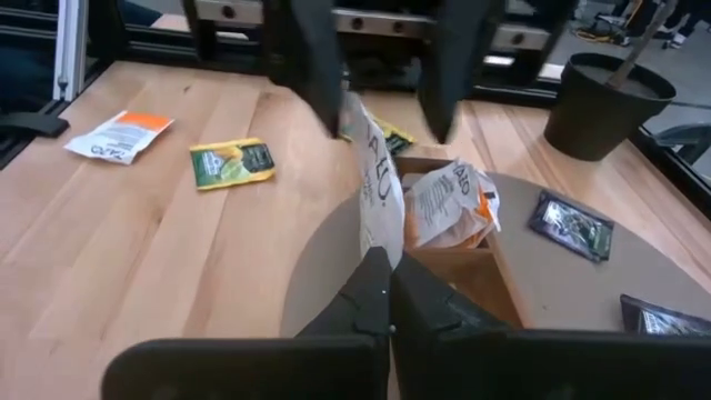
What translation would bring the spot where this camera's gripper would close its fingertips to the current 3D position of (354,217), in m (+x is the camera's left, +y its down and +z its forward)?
(0.008, -0.004, 0.222)

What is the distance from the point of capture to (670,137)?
1.538 ft

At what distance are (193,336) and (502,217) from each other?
0.29m

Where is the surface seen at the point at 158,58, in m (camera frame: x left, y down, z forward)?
(0.259, -0.191, 0.476)

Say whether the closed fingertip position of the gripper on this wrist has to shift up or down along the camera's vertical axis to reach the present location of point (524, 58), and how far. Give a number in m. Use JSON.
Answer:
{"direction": "up", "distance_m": 0.095}

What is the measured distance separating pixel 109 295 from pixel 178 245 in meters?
0.06

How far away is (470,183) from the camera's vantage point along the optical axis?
246 millimetres

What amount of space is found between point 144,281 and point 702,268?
0.50 m

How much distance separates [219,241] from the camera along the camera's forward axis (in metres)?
0.29

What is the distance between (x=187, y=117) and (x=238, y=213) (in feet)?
0.54

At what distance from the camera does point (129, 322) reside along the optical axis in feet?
0.77

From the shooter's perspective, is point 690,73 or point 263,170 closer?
point 263,170

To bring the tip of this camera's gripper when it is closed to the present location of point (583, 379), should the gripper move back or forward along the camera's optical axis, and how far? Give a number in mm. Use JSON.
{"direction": "back", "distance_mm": 73}

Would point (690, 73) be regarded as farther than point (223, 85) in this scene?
Yes

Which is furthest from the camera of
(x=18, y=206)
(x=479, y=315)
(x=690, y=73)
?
(x=690, y=73)

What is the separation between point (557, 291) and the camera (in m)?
0.30

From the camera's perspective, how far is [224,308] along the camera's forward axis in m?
0.25

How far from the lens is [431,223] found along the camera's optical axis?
0.835ft

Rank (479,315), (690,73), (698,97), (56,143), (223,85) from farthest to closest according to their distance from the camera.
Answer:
(690,73), (698,97), (223,85), (56,143), (479,315)

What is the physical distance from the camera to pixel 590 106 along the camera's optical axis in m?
0.41

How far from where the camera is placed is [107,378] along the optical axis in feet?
0.12

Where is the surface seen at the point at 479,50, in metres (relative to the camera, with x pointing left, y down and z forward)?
(-0.057, -0.068, 0.161)

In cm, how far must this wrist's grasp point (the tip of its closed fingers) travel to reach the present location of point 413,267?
2.0

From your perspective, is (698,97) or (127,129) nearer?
(127,129)

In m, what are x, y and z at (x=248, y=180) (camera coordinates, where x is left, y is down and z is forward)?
(0.099, -0.020, 0.343)

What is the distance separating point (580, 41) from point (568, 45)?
25.2cm

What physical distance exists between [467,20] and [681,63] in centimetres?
471.1
